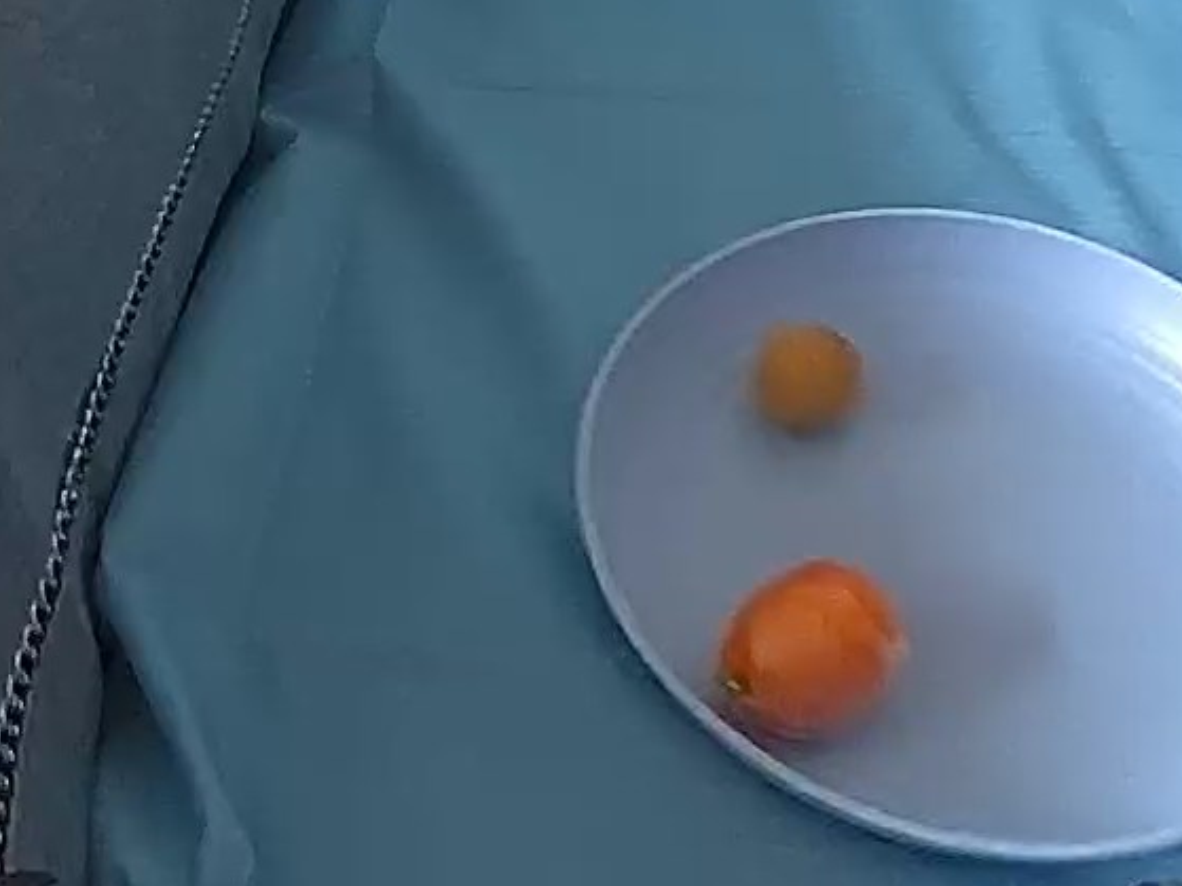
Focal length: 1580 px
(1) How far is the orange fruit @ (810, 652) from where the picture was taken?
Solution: 0.329 m
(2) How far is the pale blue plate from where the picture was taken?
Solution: 0.386 m
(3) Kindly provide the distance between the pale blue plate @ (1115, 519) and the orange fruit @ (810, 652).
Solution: 0.107 m
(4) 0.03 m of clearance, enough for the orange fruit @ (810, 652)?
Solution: no
